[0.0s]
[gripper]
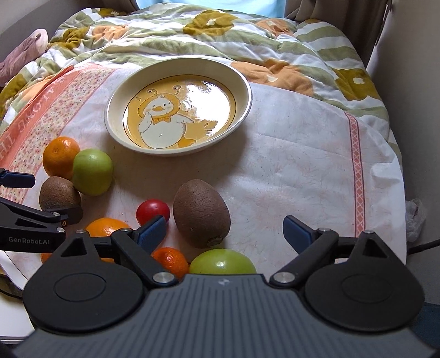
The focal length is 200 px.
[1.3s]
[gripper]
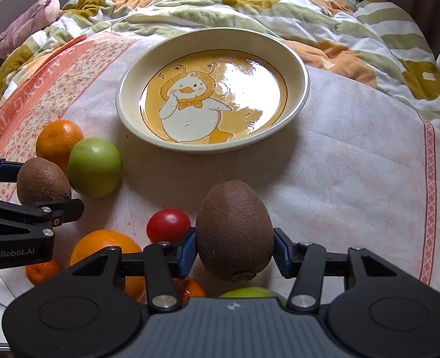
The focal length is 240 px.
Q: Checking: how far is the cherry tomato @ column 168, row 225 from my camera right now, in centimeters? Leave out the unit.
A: 16.4
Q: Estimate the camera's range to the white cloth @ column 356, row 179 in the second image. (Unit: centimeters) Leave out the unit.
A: 19.4
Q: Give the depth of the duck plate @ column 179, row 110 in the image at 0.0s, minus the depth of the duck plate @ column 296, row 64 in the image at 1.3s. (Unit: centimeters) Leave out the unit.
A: 5.3
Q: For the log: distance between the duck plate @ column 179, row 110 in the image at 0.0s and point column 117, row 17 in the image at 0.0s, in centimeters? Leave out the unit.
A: 133.9
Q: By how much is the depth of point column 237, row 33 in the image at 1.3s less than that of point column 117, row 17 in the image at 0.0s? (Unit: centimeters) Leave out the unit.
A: 69.3
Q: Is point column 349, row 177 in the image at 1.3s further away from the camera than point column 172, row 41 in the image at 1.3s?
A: no
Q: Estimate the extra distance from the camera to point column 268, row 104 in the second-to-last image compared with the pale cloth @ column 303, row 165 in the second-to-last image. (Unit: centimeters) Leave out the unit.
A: 5.4
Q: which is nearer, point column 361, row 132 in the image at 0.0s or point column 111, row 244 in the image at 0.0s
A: point column 111, row 244 in the image at 0.0s
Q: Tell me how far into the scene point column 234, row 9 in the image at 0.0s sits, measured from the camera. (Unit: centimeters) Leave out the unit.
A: 111.0
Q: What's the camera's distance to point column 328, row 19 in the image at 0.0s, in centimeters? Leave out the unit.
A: 79.2
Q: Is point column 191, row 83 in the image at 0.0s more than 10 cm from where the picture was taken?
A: yes
